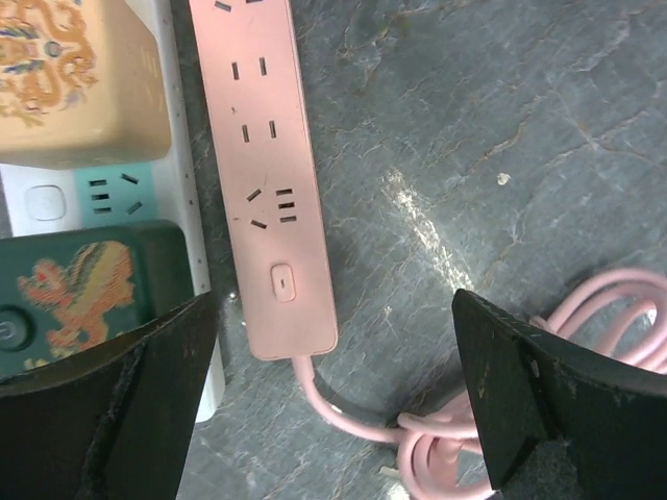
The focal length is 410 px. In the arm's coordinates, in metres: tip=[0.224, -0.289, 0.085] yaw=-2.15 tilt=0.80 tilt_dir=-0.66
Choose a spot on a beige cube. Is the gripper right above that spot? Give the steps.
Beige cube: pixel (84, 104)
Where the gripper would land: (328, 282)
Error right in the picture ≈ -0.077 m
Error up in the picture ≈ 0.065 m
Picture right, in the arm's axes = (cos(yaw), sin(yaw)) = (cos(-2.15), sin(-2.15)) = (-0.547, -0.837)
Picture up, in the arm's axes = (-sin(yaw), cos(yaw)) = (0.837, -0.547)
Move = error right × picture right + error up × picture up = -0.077 × (-0.547, -0.837) + 0.065 × (0.837, -0.547) = (0.097, 0.029) m
New position = tip + move = (0.224, -0.289) + (0.097, 0.029) = (0.321, -0.260) m
Distance to move = √(0.097² + 0.029²) = 0.101 m
Lined up (within 0.02 m)? 0.101 ≥ 0.02, so no
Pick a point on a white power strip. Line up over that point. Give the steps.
White power strip: pixel (47, 208)
Where the gripper would land: (328, 282)
Error right in the picture ≈ -0.126 m
Error up in the picture ≈ 0.036 m
Picture right, in the arm's axes = (cos(yaw), sin(yaw)) = (cos(-2.15), sin(-2.15)) = (-0.547, -0.837)
Picture up, in the arm's axes = (-sin(yaw), cos(yaw)) = (0.837, -0.547)
Move = error right × picture right + error up × picture up = -0.126 × (-0.547, -0.837) + 0.036 × (0.837, -0.547) = (0.099, 0.086) m
New position = tip + move = (0.224, -0.289) + (0.099, 0.086) = (0.323, -0.203) m
Distance to move = √(0.099² + 0.086²) = 0.131 m
Lined up before the move (within 0.02 m)? 0.131 ≥ 0.02, so no
